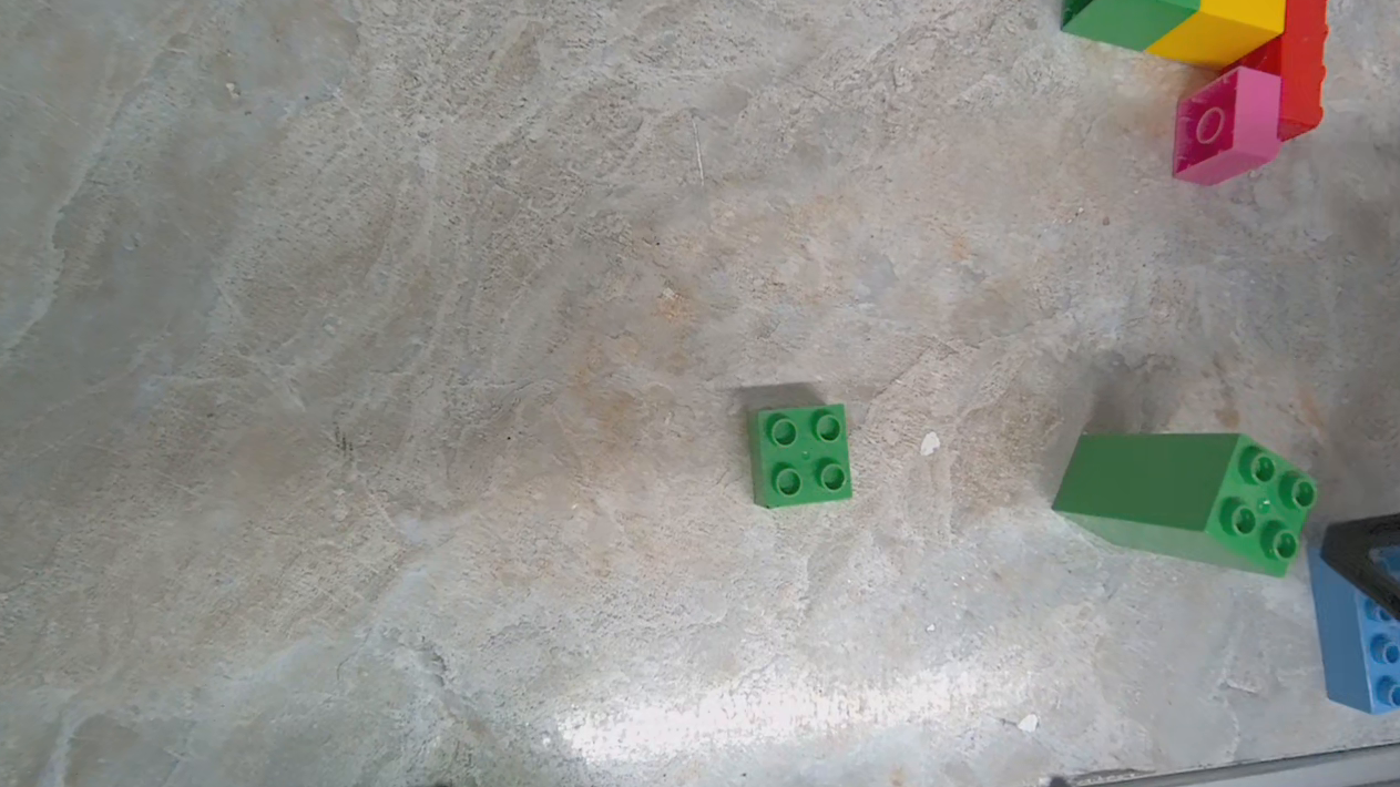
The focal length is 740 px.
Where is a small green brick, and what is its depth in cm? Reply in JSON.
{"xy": [797, 438], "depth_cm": 25.2}
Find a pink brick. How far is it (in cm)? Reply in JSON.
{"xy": [1234, 110], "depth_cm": 28.9}
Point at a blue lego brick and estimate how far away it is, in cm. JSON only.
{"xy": [1381, 678], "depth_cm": 29.4}
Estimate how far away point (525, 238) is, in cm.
25.6
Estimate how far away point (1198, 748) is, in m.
0.301
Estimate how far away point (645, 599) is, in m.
0.260
